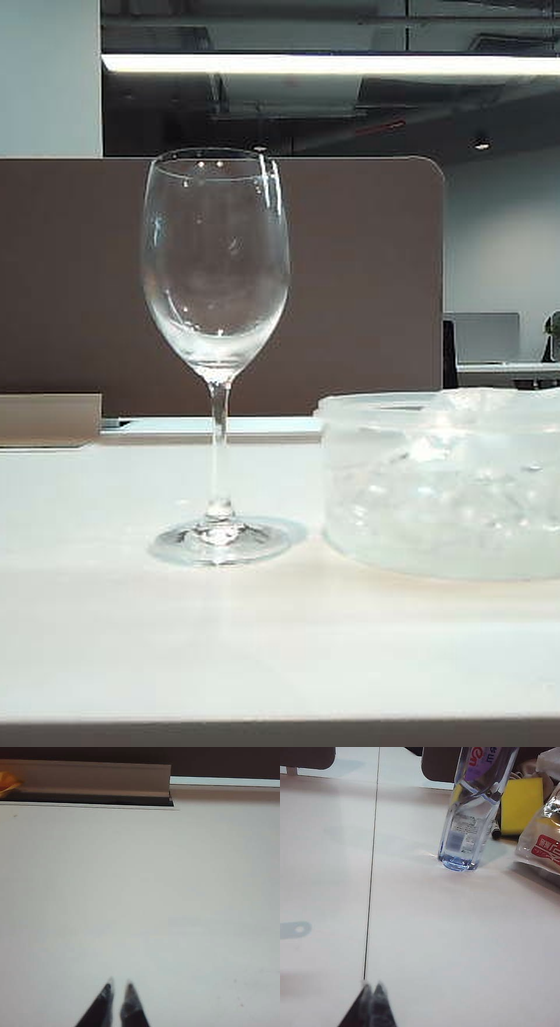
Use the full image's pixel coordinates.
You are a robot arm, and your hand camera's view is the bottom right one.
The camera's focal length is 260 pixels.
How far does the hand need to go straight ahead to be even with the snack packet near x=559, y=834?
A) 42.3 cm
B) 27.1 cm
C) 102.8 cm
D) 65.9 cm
B
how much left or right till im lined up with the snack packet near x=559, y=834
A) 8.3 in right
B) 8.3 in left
A
